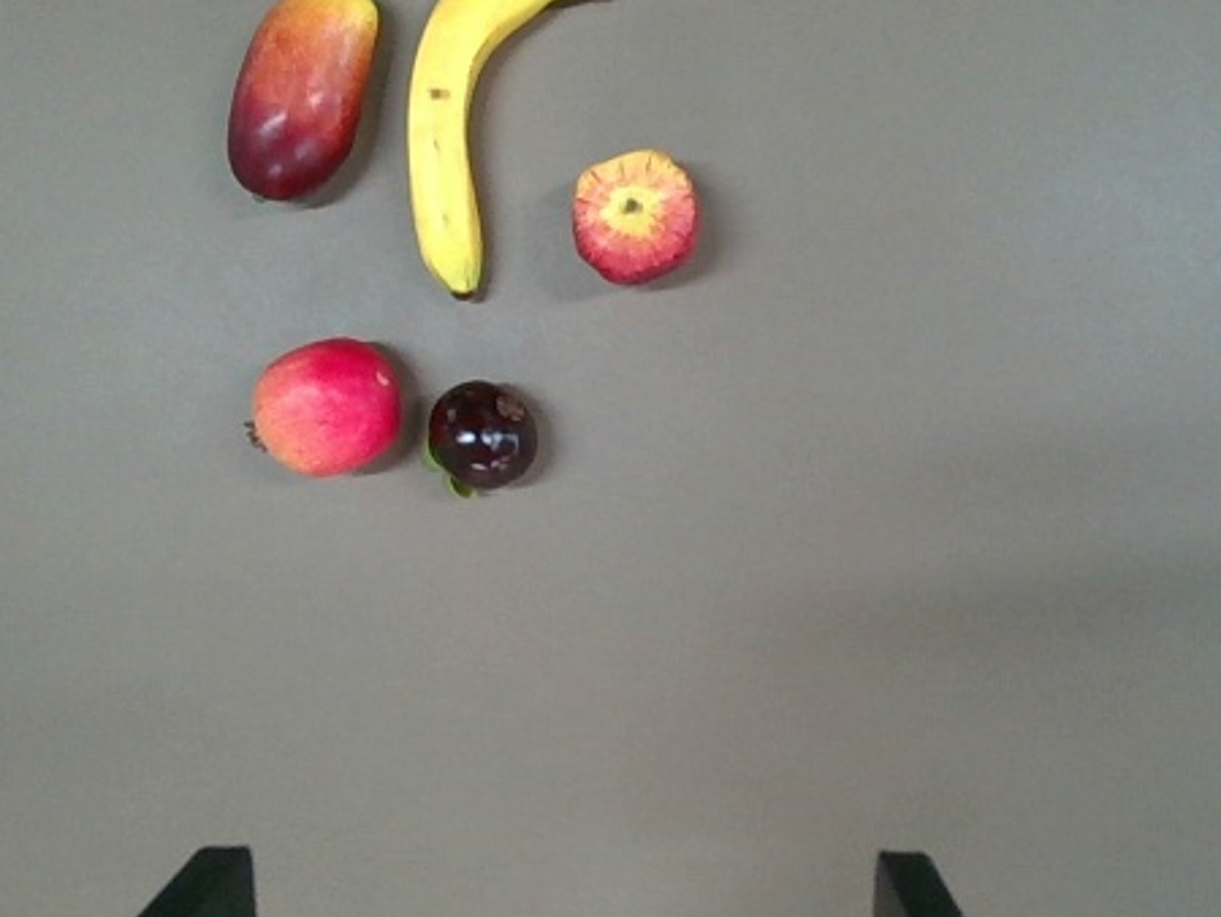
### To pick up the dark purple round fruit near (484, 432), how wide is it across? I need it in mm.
Something like 59 mm.

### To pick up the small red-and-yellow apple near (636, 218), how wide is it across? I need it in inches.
Best guess: 2.6 in.

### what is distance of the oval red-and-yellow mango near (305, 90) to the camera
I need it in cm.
It's 54.9 cm away.

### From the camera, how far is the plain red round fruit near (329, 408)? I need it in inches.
About 22.0 in from the camera.

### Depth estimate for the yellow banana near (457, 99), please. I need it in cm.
About 56.2 cm.

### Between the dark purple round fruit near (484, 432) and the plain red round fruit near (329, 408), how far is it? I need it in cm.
Approximately 8.3 cm.

